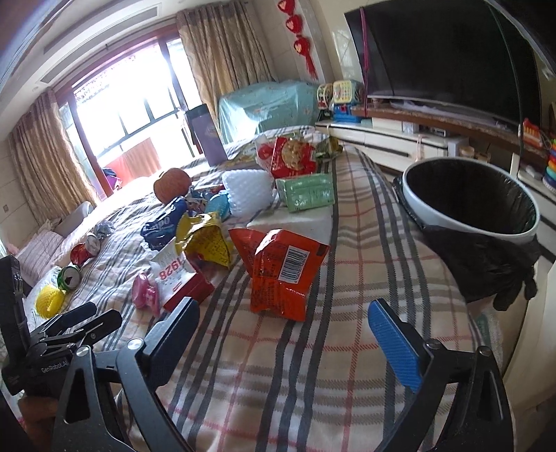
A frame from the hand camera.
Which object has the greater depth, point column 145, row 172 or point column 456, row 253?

point column 145, row 172

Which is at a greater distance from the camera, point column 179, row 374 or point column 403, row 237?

point column 403, row 237

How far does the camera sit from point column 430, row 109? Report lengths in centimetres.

77.5

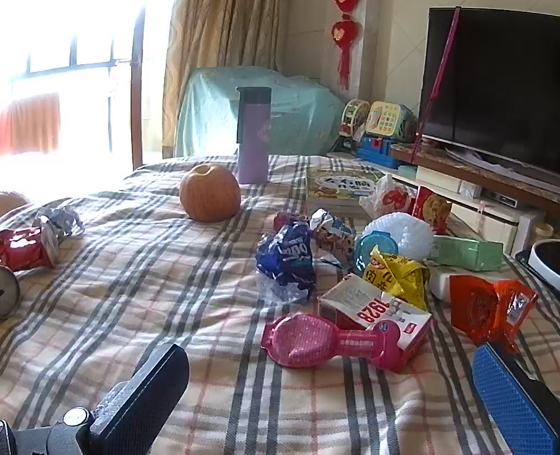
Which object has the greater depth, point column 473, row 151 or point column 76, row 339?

point column 473, row 151

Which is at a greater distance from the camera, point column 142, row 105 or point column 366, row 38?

point column 142, row 105

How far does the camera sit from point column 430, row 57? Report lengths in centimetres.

145.0

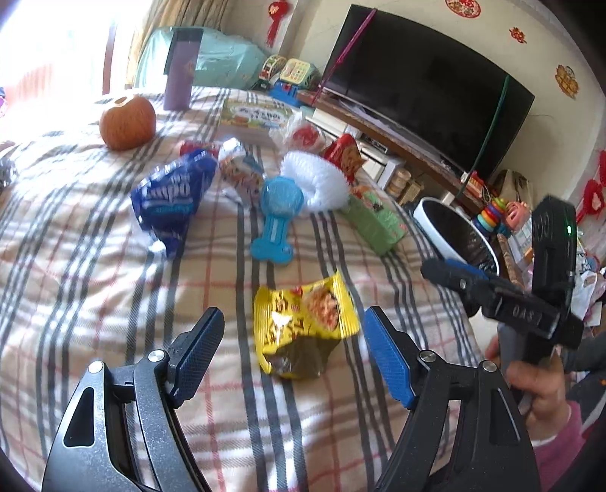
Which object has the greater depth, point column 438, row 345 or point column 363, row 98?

point column 363, row 98

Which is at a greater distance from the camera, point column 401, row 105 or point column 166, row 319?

point column 401, row 105

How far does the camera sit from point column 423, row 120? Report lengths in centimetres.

102.0

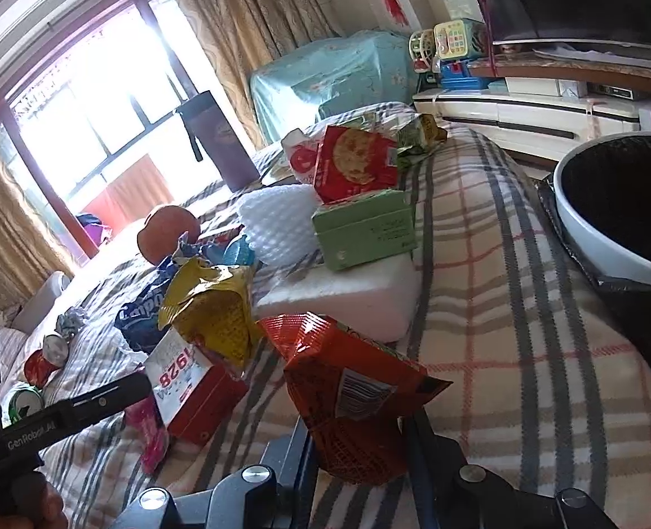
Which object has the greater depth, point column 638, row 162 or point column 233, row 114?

point column 233, row 114

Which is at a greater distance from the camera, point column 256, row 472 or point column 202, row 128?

point column 202, row 128

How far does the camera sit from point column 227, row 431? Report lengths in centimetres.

16.7

